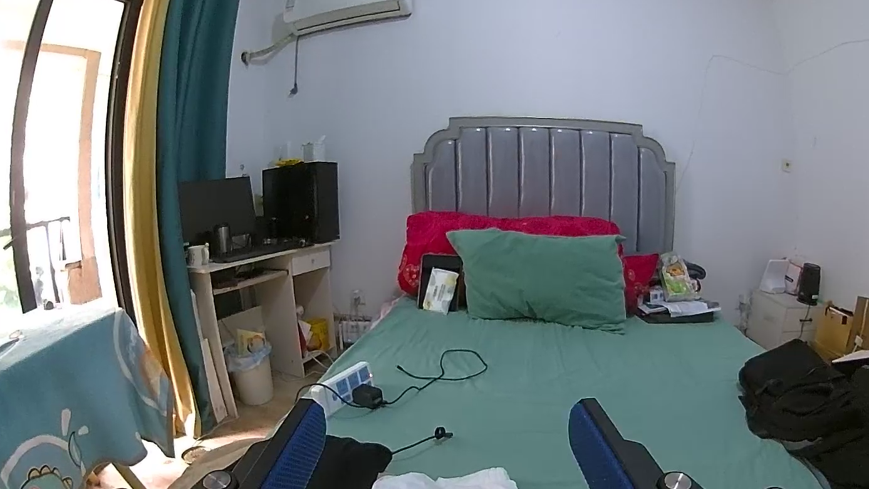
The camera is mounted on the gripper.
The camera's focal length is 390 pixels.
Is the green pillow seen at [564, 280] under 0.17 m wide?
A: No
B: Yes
A
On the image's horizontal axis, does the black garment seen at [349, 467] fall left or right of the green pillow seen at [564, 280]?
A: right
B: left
B
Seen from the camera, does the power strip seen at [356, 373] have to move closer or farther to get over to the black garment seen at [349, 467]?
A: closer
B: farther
A
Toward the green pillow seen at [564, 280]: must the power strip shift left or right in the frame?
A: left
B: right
B
